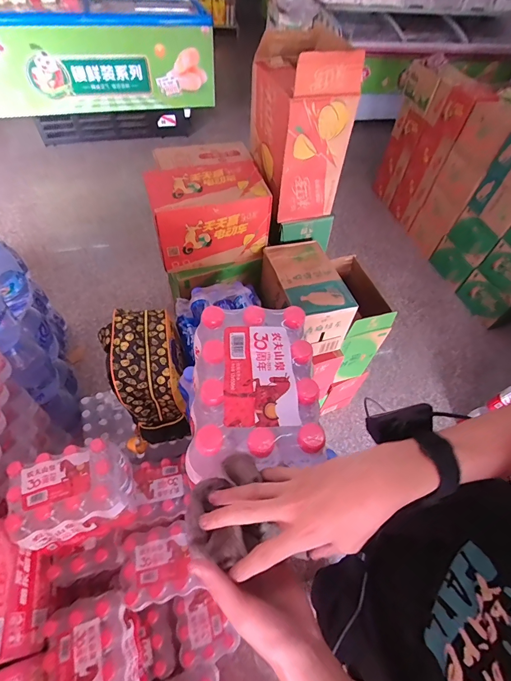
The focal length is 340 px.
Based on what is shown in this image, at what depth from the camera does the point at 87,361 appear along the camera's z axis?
5.897 feet

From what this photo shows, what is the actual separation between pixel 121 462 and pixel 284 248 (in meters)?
0.82

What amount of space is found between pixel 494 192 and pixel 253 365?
7.568 ft

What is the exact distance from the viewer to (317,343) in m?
1.10

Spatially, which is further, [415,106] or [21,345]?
[415,106]

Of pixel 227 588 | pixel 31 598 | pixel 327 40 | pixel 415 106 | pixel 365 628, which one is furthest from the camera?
pixel 415 106

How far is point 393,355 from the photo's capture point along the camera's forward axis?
204.6cm

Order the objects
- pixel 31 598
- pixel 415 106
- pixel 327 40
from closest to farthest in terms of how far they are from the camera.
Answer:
pixel 31 598
pixel 327 40
pixel 415 106

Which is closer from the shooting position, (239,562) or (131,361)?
(239,562)

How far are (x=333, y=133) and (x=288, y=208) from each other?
23.3 centimetres

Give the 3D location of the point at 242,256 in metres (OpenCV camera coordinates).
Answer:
(-0.044, -0.281, 1.124)

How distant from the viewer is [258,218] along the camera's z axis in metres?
1.01

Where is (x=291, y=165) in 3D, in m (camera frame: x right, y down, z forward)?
(0.101, -0.492, 0.948)

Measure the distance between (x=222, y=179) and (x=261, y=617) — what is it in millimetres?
1006

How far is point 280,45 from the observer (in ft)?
3.07

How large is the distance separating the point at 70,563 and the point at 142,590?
0.20m

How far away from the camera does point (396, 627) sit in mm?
424

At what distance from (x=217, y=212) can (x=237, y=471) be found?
2.520 feet

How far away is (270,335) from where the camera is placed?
1.574ft

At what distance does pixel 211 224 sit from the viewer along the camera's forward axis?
3.182ft

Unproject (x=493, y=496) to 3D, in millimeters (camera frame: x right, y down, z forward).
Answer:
(290, 191, 412)

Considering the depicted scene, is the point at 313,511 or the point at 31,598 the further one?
the point at 31,598

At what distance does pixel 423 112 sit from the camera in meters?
2.17
